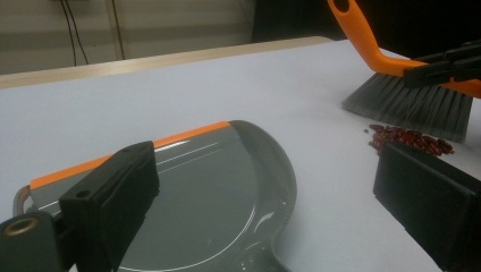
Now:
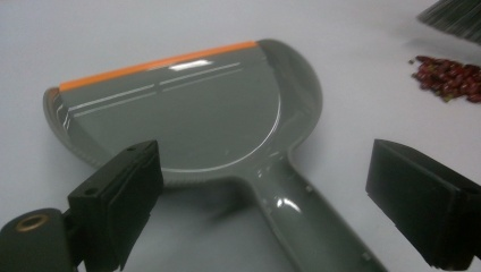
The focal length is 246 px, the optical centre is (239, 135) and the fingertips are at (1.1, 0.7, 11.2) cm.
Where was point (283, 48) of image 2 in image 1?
[252, 127]
